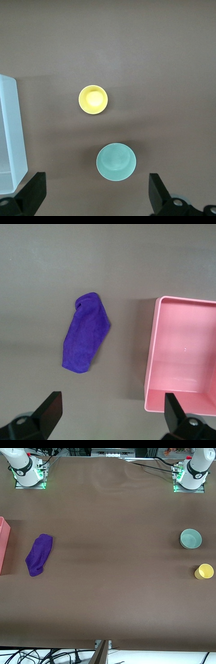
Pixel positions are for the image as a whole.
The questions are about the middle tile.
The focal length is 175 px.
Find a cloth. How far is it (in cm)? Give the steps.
Location: (85, 339)
Endpoints: (76, 372), (98, 295)
Size in pixels = sqrt((98 - 76)**2 + (372 - 295)**2) = 80 px
Real size ~ 24.7 cm
Depth = focal length * real size / size in pixels = 175 * 24.7 / 80 = 54.0 cm
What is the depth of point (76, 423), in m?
0.617
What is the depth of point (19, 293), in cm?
49.9
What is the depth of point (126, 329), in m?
0.529
